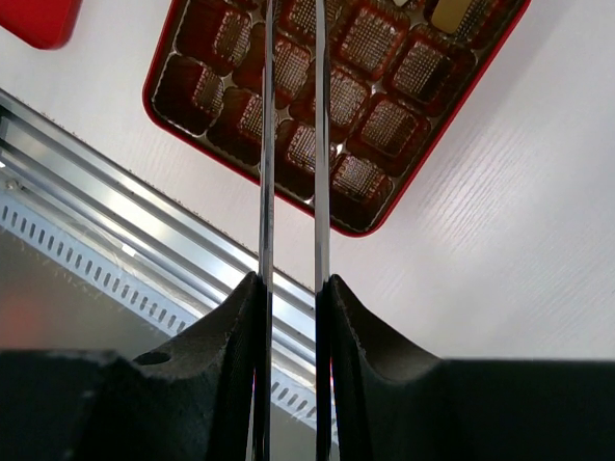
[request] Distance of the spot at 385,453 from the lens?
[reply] ~51 mm
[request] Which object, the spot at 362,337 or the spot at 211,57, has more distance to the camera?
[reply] the spot at 211,57
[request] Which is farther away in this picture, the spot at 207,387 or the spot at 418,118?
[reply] the spot at 418,118
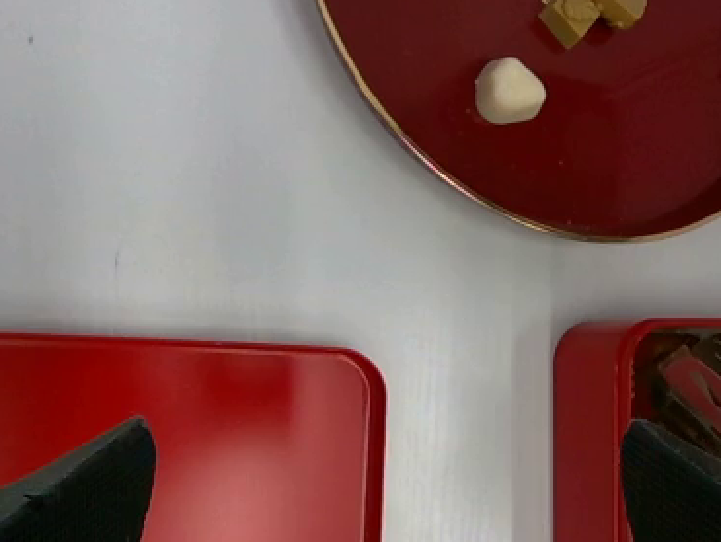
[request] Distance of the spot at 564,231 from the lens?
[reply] ~354 mm
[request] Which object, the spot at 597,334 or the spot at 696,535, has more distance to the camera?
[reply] the spot at 597,334
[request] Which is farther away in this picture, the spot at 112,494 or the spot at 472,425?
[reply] the spot at 472,425
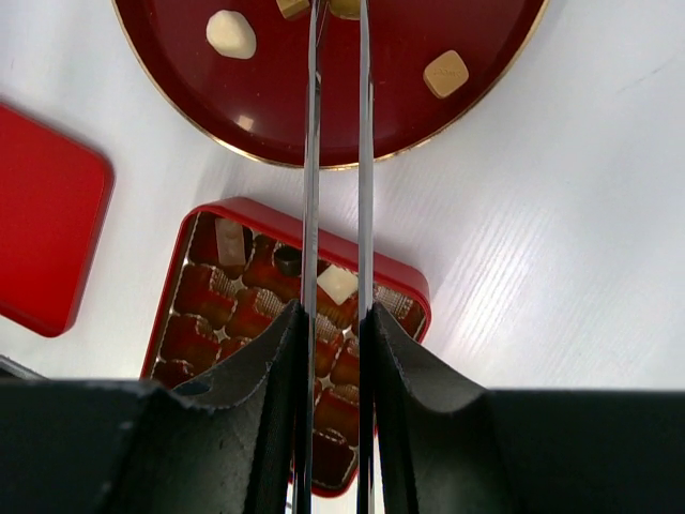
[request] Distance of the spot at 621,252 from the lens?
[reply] ~297 mm
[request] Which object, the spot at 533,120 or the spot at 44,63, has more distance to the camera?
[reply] the spot at 44,63
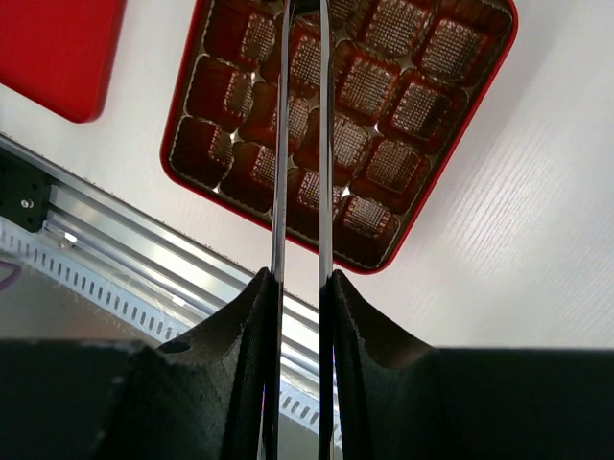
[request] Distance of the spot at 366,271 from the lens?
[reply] ~256 mm
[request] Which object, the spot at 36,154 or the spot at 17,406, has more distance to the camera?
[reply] the spot at 36,154
